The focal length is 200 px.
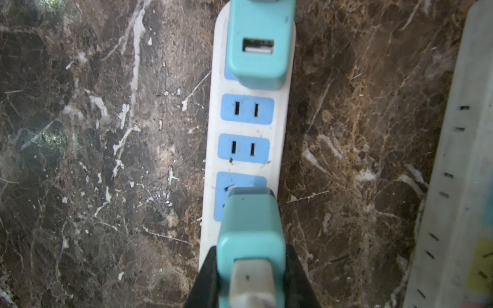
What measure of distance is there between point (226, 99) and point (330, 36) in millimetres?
88

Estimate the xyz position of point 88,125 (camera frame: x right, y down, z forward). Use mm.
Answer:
(-135, -23, 172)

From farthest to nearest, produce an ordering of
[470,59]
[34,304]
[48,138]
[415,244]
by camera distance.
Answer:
[34,304]
[48,138]
[415,244]
[470,59]

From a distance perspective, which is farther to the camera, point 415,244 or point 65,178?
point 65,178

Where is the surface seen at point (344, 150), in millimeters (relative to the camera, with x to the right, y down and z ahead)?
(76, -3, 150)

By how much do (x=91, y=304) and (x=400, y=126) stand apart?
0.31m

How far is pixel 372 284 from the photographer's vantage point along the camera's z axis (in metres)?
0.17

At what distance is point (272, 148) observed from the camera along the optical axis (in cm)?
12.8

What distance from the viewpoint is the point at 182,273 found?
0.611 feet

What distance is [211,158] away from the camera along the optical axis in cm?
13.4

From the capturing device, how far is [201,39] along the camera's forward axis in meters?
0.15

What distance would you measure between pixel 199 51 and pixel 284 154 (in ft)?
0.33

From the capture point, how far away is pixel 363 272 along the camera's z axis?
16.6cm

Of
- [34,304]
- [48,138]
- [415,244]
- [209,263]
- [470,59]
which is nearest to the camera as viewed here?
[209,263]

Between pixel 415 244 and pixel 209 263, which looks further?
pixel 415 244

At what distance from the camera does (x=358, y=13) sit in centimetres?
13.3

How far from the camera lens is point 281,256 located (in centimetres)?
7.2

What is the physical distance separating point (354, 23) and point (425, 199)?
0.14 m

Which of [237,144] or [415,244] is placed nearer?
[237,144]

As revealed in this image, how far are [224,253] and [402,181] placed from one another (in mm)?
149

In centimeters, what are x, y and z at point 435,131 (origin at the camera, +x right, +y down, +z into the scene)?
(13.9, -1.6, 14.1)

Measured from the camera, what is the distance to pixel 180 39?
150mm

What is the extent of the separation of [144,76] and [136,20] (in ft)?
0.13
